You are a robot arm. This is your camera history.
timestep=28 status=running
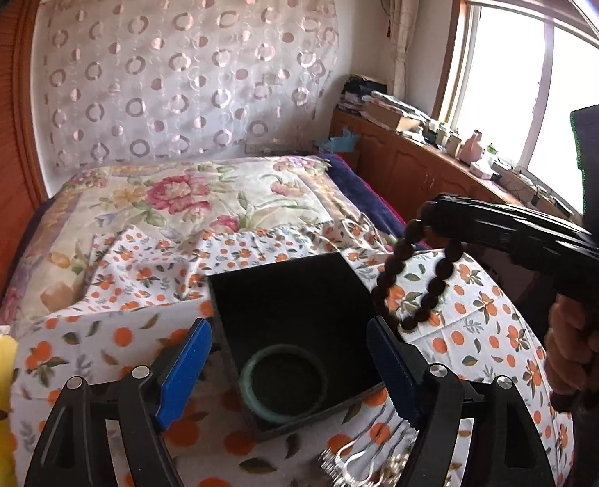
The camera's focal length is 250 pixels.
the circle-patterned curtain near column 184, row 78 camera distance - 1355 millimeters.
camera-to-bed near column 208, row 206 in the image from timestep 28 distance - 857 millimeters.
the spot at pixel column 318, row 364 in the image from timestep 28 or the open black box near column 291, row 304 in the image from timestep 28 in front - The spot at pixel column 318, row 364 in the image from timestep 28.
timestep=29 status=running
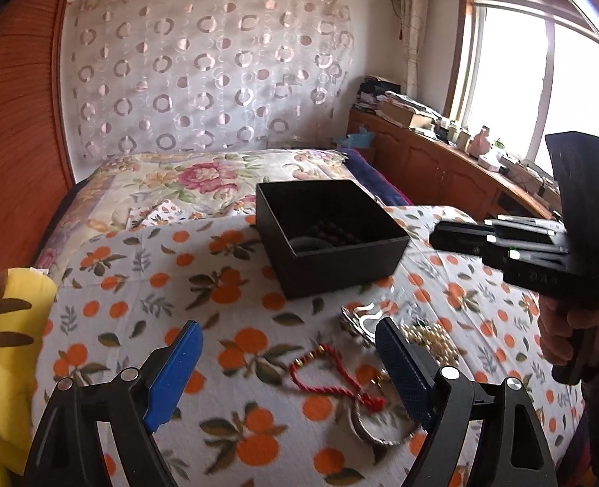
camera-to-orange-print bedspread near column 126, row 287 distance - 208 millimeters.
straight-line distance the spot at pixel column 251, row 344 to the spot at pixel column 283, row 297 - 58 millimeters.
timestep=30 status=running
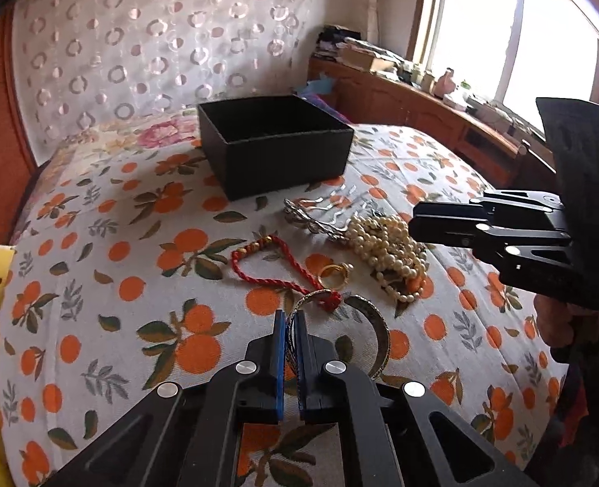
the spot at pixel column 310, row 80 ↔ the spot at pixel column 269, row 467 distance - 2431 millimeters.
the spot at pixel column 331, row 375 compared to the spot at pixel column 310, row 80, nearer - The spot at pixel column 331, row 375.
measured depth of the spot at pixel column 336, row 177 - 263 millimeters.
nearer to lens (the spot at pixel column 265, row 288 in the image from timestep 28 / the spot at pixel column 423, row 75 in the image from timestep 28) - The spot at pixel column 265, row 288 in the image from timestep 28.
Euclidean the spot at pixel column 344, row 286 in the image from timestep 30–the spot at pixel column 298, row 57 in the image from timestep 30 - 2297 millimeters.
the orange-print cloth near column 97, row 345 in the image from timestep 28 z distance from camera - 167 millimeters.
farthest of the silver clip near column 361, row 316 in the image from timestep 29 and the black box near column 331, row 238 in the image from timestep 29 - The black box.
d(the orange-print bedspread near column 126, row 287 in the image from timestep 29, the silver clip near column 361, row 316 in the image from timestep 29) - 235 millimeters.
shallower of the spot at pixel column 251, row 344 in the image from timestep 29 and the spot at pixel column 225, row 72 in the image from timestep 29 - The spot at pixel column 251, row 344 in the image from timestep 29.
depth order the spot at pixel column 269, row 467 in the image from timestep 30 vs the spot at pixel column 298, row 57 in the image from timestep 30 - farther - The spot at pixel column 298, row 57 in the image from timestep 30.
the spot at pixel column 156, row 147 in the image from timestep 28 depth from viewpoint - 1567 millimeters.
